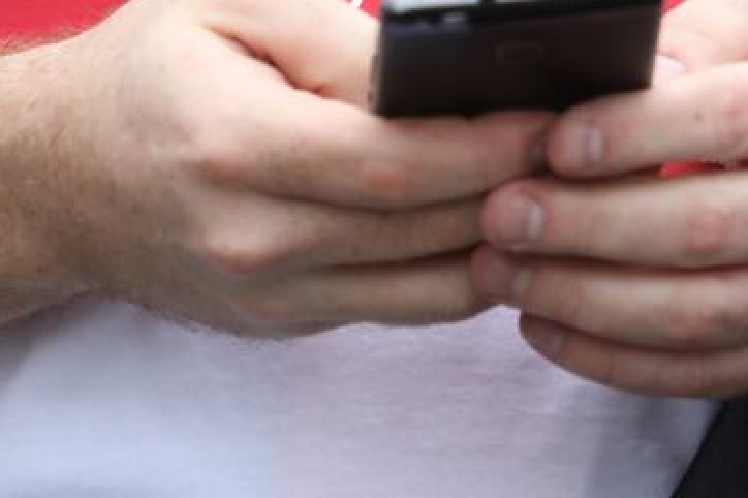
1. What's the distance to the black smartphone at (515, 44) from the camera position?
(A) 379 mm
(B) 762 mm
B
